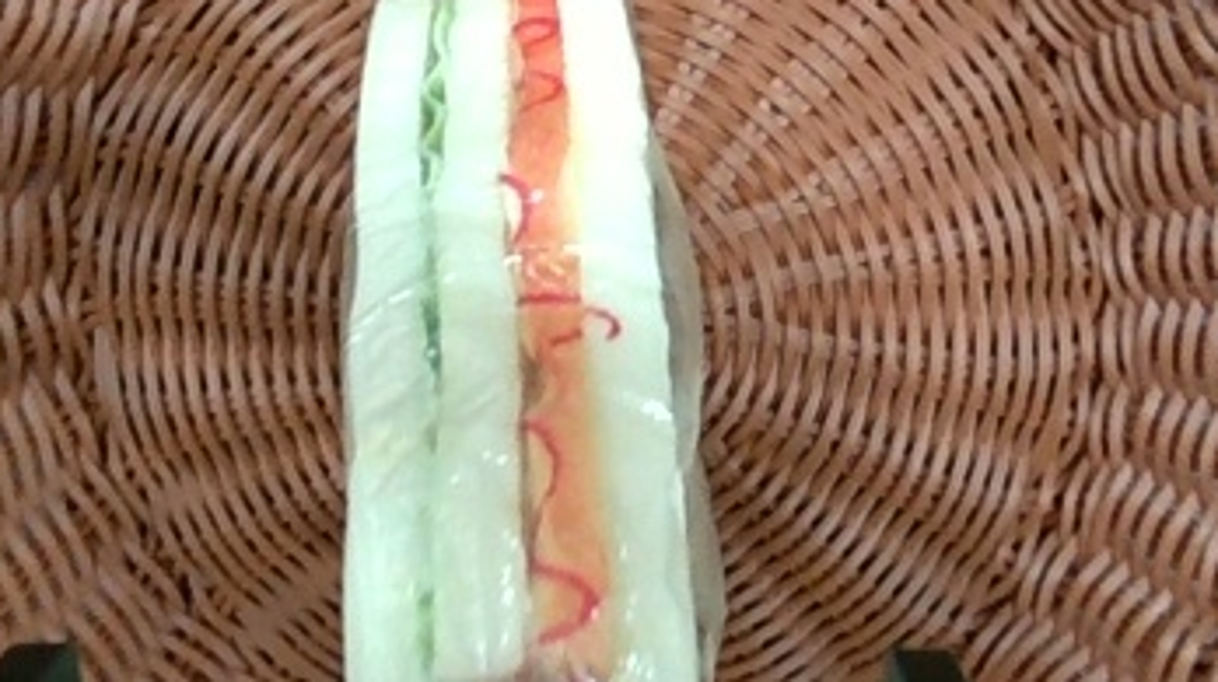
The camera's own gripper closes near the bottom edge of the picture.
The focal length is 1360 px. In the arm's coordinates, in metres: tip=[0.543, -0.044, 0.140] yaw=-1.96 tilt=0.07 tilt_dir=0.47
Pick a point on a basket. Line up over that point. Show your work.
Basket: at (1044, 187)
Spot straight below the gripper: (508, 615)
Offset right in the picture ≈ 0.099 m
Offset up in the picture ≈ 0.047 m
Picture right, in the arm's axes = (cos(yaw), sin(yaw)) = (cos(-1.96), sin(-1.96)) = (-0.379, -0.925)
Picture up, in the arm's axes = (-sin(yaw), cos(yaw)) = (0.925, -0.379)
Move = offset right * picture right + offset up * picture up = 0.099 * (-0.379, -0.925) + 0.047 * (0.925, -0.379) = (0.006, -0.109) m
Target = tip + move = (0.543, -0.044) + (0.006, -0.109) = (0.549, -0.153) m
Distance to move = sqrt(0.006^2 + (-0.109)^2) = 0.109 m
Lined up already (within 0.02 m)? 0.109 >= 0.02, so no
